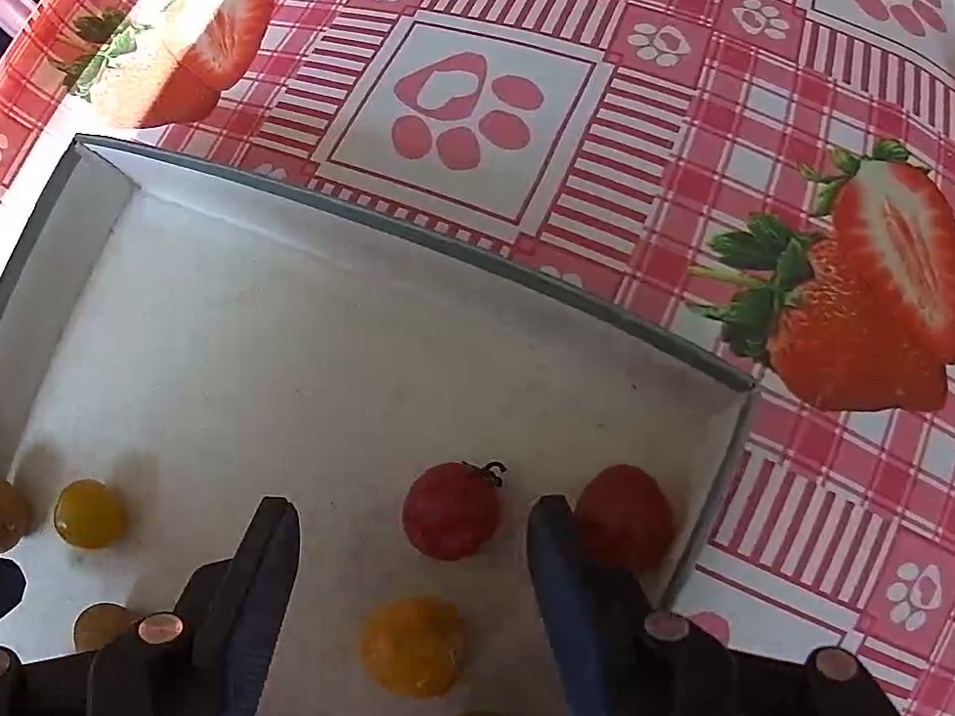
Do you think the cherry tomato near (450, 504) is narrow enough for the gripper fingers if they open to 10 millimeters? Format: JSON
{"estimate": false}
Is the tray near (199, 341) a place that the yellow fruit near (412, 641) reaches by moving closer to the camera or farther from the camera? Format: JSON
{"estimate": "farther"}
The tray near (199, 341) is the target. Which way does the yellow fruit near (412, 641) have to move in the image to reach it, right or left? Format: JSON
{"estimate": "left"}
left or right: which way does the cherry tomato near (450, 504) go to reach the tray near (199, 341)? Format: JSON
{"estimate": "left"}
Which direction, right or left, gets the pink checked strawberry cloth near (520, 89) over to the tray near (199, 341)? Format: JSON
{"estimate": "left"}
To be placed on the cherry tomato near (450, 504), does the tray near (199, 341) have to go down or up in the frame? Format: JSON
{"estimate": "down"}
